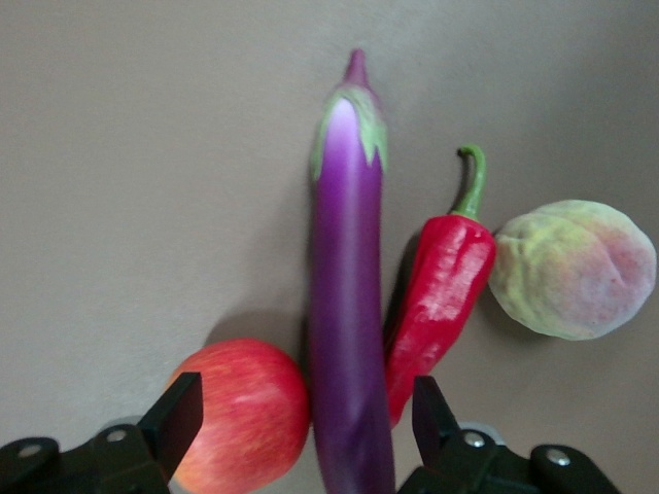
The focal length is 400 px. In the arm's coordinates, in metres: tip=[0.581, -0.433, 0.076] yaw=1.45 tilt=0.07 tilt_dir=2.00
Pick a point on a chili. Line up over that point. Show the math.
Chili: pixel (442, 287)
Spot straight below the gripper: (307, 371)
Error right in the image ≈ 0.071 m
Error up in the image ≈ 0.041 m
Image right, in the arm's axes = (cos(yaw), sin(yaw)) = (cos(1.45), sin(1.45)) = (0.121, 0.993)
Image up, in the arm's axes = (-sin(yaw), cos(yaw)) = (-0.993, 0.121)
Move = error right × image right + error up × image up = 0.071 × (0.121, 0.993) + 0.041 × (-0.993, 0.121) = (-0.032, 0.075) m
Target = tip + move = (0.581, -0.433) + (-0.032, 0.075) = (0.549, -0.358) m
Length of the move = √((-0.032)² + 0.075²) = 0.082 m
Lined up before moving (within 0.02 m)? 0.082 ≥ 0.02, so no
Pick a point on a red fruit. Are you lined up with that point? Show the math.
Red fruit: pixel (241, 413)
Spot straight below the gripper: (307, 371)
Error right in the image ≈ -0.030 m
Error up in the image ≈ -0.011 m
Image right, in the arm's axes = (cos(yaw), sin(yaw)) = (cos(1.45), sin(1.45)) = (0.121, 0.993)
Image up, in the arm's axes = (-sin(yaw), cos(yaw)) = (-0.993, 0.121)
Move = error right × image right + error up × image up = -0.030 × (0.121, 0.993) + (-0.011) × (-0.993, 0.121) = (0.007, -0.031) m
Target = tip + move = (0.581, -0.433) + (0.007, -0.031) = (0.588, -0.464) m
Length of the move = √(0.007² + (-0.031)²) = 0.032 m
Lined up (within 0.02 m)? 0.032 ≥ 0.02, so no
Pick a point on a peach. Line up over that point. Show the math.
Peach: pixel (570, 267)
Spot straight below the gripper: (307, 371)
Error right in the image ≈ 0.124 m
Error up in the image ≈ 0.052 m
Image right, in the arm's axes = (cos(yaw), sin(yaw)) = (cos(1.45), sin(1.45)) = (0.121, 0.993)
Image up, in the arm's axes = (-sin(yaw), cos(yaw)) = (-0.993, 0.121)
Move = error right × image right + error up × image up = 0.124 × (0.121, 0.993) + 0.052 × (-0.993, 0.121) = (-0.037, 0.129) m
Target = tip + move = (0.581, -0.433) + (-0.037, 0.129) = (0.544, -0.304) m
Length of the move = √((-0.037)² + 0.129²) = 0.134 m
Lined up before moving (within 0.02 m)? 0.134 ≥ 0.02, so no
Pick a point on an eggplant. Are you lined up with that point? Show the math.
Eggplant: pixel (349, 287)
Spot straight below the gripper: (307, 371)
Error right in the image ≈ 0.021 m
Error up in the image ≈ 0.043 m
Image right, in the arm's axes = (cos(yaw), sin(yaw)) = (cos(1.45), sin(1.45)) = (0.121, 0.993)
Image up, in the arm's axes = (-sin(yaw), cos(yaw)) = (-0.993, 0.121)
Move = error right × image right + error up × image up = 0.021 × (0.121, 0.993) + 0.043 × (-0.993, 0.121) = (-0.040, 0.026) m
Target = tip + move = (0.581, -0.433) + (-0.040, 0.026) = (0.541, -0.407) m
Length of the move = √((-0.040)² + 0.026²) = 0.048 m
Lined up (within 0.02 m)? 0.048 ≥ 0.02, so no
